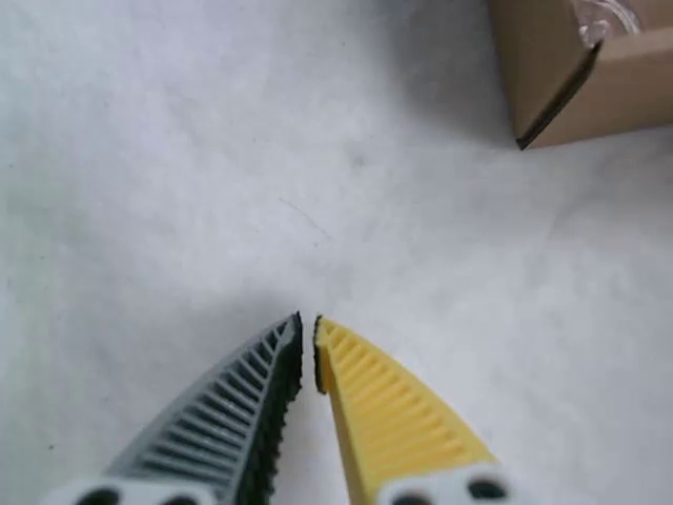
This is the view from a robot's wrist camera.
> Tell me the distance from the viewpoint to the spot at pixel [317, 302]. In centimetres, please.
about 17.2 centimetres
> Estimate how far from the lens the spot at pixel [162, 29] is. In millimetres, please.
about 198 millimetres
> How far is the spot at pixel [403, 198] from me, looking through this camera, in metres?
about 0.173 metres
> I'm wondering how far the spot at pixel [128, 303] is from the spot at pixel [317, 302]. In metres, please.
about 0.073 metres
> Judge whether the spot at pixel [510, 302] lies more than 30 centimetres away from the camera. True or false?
false
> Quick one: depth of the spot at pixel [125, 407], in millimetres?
about 177 millimetres
